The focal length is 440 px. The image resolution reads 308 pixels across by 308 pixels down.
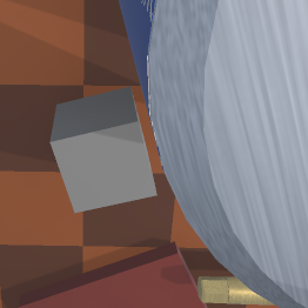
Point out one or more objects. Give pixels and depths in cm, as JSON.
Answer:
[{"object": "can", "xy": [285, 32], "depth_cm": 3.6}, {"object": "cube", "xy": [101, 151], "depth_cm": 13.5}]

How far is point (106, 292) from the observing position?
0.635ft

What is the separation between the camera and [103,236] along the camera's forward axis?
187 millimetres

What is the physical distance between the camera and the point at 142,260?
19.0 cm

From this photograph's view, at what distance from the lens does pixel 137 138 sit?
134 mm

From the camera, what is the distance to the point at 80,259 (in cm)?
19.2

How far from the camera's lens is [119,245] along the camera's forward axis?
19.0cm
